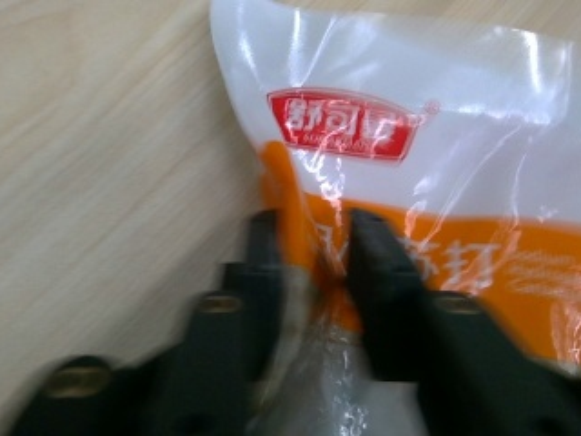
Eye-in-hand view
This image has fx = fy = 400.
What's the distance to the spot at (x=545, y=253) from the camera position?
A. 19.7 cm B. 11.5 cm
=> B.
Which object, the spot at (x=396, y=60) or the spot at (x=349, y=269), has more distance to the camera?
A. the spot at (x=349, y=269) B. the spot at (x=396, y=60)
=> B.
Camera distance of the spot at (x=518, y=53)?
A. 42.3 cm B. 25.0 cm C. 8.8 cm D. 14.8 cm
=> D.
